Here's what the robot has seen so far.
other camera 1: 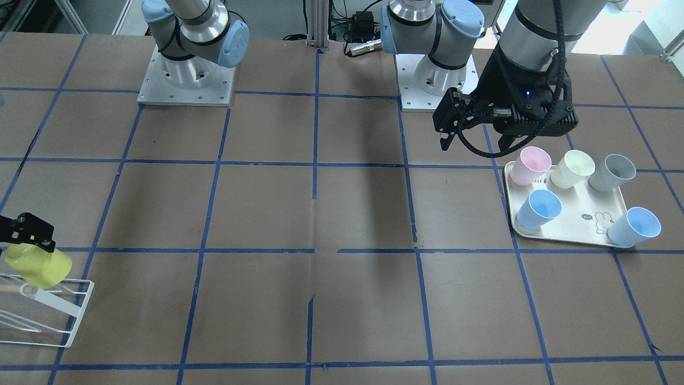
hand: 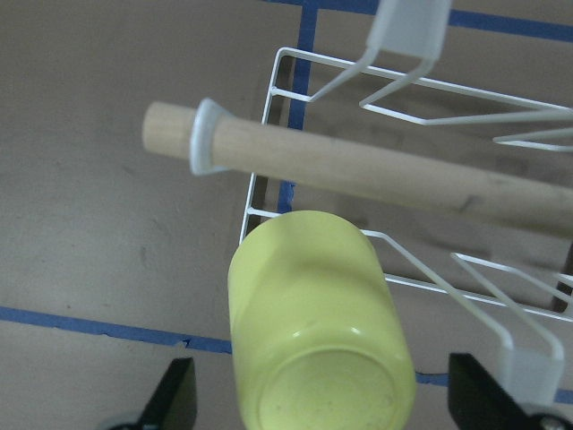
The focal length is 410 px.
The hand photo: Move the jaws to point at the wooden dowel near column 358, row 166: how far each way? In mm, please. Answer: 6 mm right and 76 mm up in the end effector's frame.
